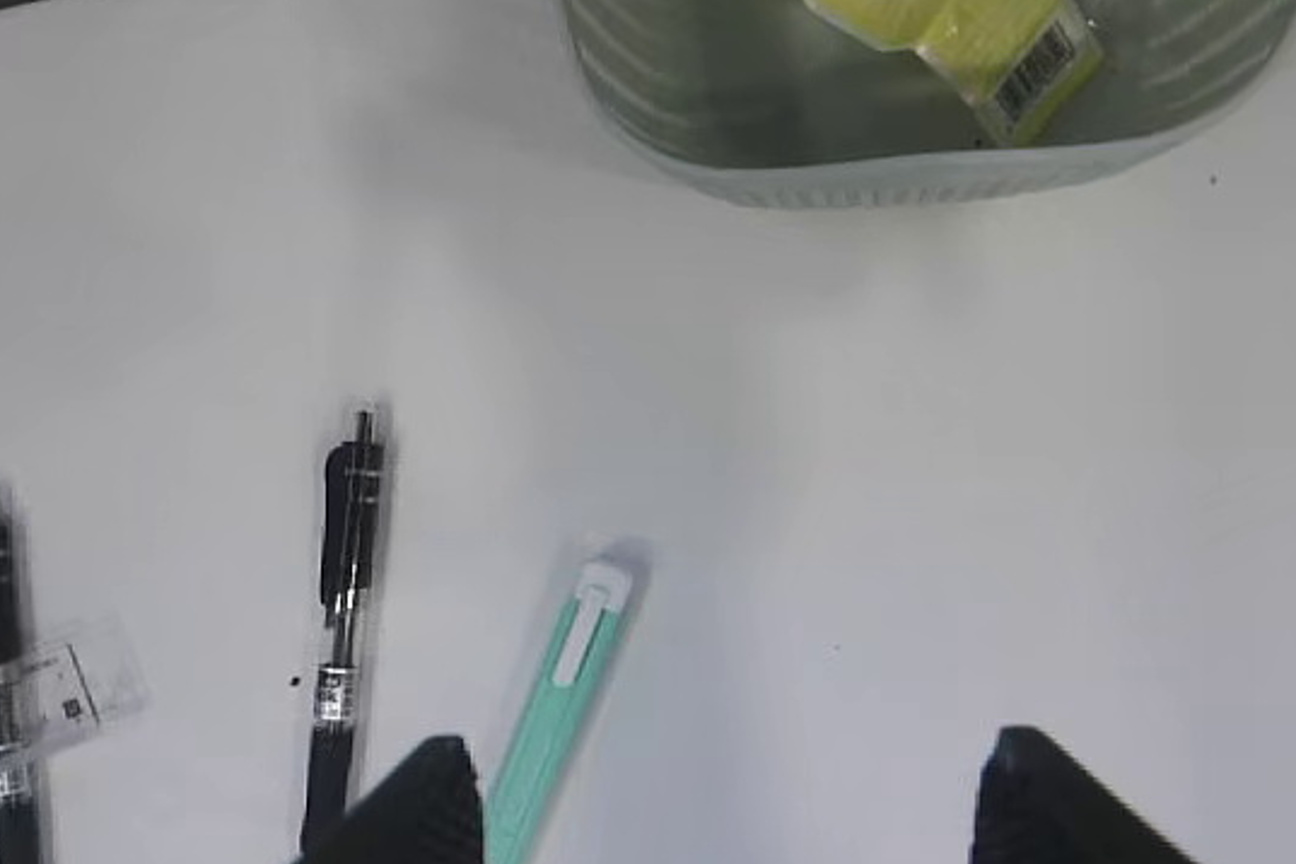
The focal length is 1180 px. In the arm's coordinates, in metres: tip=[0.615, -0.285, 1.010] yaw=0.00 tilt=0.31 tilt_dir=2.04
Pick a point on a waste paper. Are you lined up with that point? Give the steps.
Waste paper: pixel (968, 34)
Spot straight below the gripper: (815, 498)
Gap right in the image ≈ 0.037 m
Gap up in the image ≈ 0.119 m
Image right, in the arm's axes = (cos(yaw), sin(yaw)) = (cos(0.00), sin(0.00)) = (1.000, 0.000)
Image up, in the arm's axes = (-sin(yaw), cos(yaw)) = (0.000, 1.000)
Move = gap right × image right + gap up × image up = 0.037 × (1.000, 0.000) + 0.119 × (0.000, 1.000) = (0.037, 0.119) m
Target = tip + move = (0.615, -0.285) + (0.037, 0.119) = (0.652, -0.166) m
Length of the move = √(0.037² + 0.119²) = 0.125 m
Lined up (within 0.02 m)? 0.125 ≥ 0.02, so no
